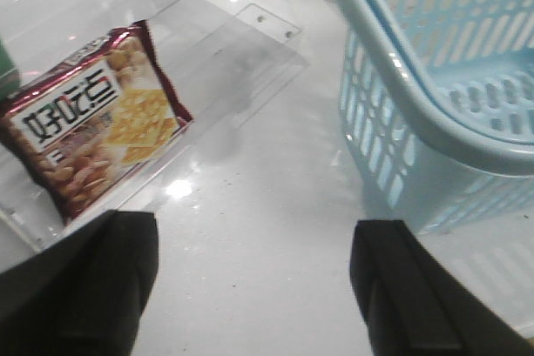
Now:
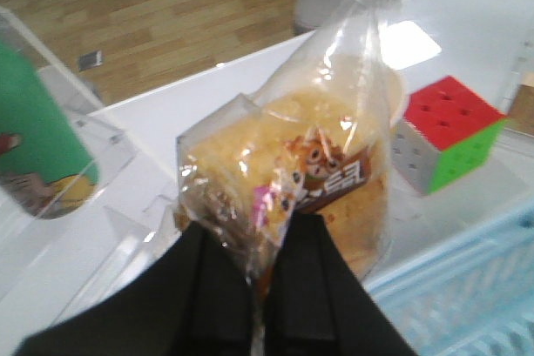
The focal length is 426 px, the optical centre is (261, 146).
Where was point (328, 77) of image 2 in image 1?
out of view
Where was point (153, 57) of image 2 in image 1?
out of view
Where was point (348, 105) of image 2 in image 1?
out of view
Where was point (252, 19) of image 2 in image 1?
out of view
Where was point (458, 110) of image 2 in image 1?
out of view
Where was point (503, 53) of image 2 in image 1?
out of view
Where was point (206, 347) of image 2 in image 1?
out of view
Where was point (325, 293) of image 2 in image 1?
on the gripper
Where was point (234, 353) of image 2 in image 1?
out of view
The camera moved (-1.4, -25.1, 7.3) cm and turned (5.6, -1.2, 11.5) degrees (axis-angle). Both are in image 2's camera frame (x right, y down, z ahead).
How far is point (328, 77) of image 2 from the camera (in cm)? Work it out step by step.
In image 1: out of view, so can't triangulate
Depth ~ 12.5 cm
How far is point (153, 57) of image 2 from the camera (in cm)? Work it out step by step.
In image 1: out of view, so can't triangulate
Depth ~ 221.6 cm
